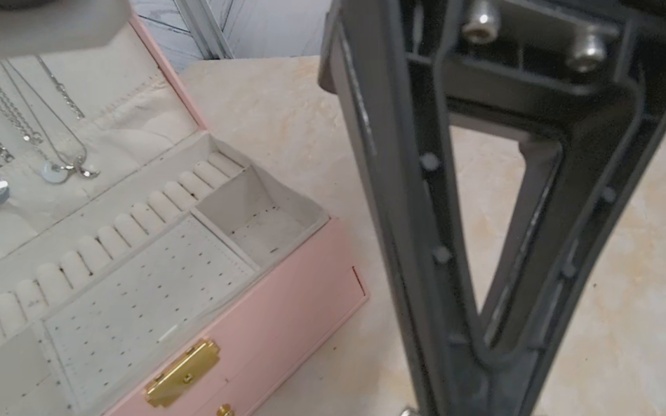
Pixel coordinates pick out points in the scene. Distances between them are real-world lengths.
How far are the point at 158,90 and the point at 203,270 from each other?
16.4cm

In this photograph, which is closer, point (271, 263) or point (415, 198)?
point (415, 198)

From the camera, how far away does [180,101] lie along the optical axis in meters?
0.401

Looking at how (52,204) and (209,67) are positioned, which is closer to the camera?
(52,204)

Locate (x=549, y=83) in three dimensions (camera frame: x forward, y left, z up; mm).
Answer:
(82, -41, 22)

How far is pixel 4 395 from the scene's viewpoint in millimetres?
325

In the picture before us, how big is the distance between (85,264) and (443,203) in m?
0.334

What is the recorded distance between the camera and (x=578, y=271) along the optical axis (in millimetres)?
82

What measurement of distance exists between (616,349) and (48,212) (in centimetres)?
38.7

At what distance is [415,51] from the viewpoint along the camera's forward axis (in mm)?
75

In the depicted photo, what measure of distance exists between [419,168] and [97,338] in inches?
10.44

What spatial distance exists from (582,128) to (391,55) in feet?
0.154

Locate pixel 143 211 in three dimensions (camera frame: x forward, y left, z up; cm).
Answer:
(37.3, 13.3, -0.1)

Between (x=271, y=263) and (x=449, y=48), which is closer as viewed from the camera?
(x=449, y=48)

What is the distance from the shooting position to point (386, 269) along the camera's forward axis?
87 mm

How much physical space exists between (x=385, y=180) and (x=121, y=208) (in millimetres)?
344

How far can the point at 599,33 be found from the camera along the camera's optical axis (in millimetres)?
74

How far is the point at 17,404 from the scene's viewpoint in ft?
1.079

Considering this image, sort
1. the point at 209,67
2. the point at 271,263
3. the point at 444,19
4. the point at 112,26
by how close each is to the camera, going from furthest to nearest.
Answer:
the point at 209,67 → the point at 271,263 → the point at 112,26 → the point at 444,19

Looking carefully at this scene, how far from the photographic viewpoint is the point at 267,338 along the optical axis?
0.289 metres

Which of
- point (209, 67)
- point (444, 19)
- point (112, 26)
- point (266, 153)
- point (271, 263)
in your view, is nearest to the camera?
point (444, 19)

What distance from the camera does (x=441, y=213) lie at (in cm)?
7.7

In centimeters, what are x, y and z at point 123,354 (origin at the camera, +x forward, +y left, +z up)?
(27.1, 10.5, -7.1)
